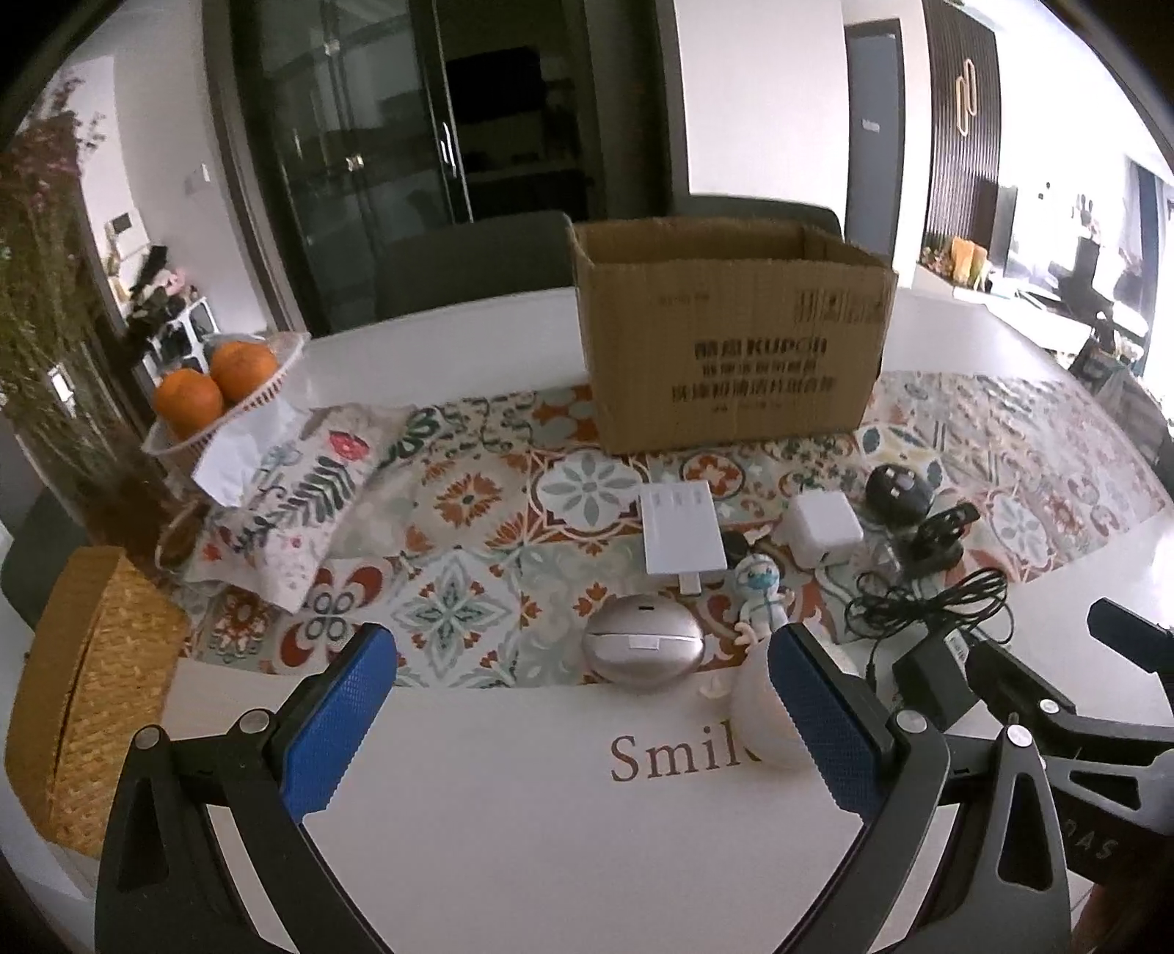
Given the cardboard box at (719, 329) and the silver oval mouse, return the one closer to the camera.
the silver oval mouse
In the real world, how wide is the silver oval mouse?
6.1 centimeters
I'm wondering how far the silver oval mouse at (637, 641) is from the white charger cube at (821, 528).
13.3 centimeters
